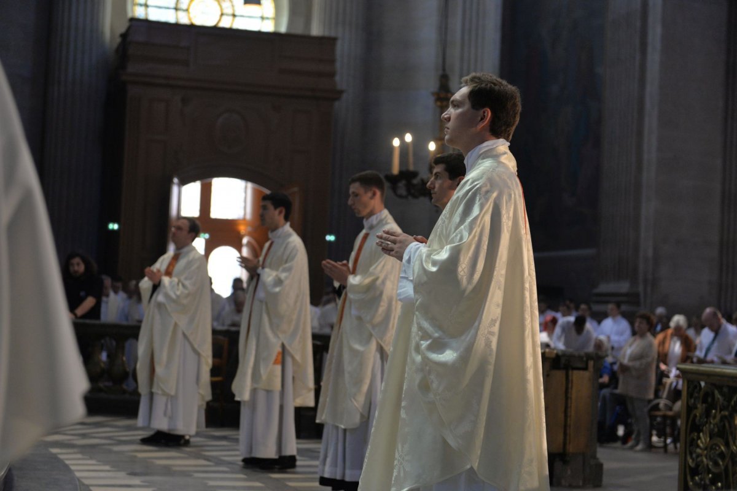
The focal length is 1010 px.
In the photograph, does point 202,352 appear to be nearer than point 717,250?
Yes

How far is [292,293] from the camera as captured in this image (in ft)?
25.2

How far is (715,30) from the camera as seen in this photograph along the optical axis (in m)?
16.9

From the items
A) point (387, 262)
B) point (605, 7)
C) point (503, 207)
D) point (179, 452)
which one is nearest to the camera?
point (503, 207)

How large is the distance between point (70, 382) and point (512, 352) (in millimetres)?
2401

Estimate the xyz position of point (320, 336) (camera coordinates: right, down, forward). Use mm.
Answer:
(-513, 965, 10805)

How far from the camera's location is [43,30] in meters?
17.7

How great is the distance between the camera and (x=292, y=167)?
17.3m

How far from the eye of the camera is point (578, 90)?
21359 mm

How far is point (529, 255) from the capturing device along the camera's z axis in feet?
12.3

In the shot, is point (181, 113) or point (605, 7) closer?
point (181, 113)

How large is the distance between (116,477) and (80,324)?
4.60m

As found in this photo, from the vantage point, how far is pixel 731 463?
5.00 metres

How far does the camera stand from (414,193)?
1238 centimetres

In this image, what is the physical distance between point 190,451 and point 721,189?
456 inches

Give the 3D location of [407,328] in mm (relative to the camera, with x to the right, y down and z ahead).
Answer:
(152, 322, 3959)

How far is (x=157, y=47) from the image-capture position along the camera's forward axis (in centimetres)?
1670

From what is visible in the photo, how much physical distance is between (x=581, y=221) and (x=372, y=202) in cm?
1545

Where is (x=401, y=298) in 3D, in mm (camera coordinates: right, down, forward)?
(124, 201, 3838)

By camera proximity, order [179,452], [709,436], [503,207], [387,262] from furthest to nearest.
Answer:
[179,452], [387,262], [709,436], [503,207]

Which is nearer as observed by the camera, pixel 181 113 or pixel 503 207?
pixel 503 207

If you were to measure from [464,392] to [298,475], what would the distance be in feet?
13.4

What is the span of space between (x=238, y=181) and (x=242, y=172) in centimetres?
945
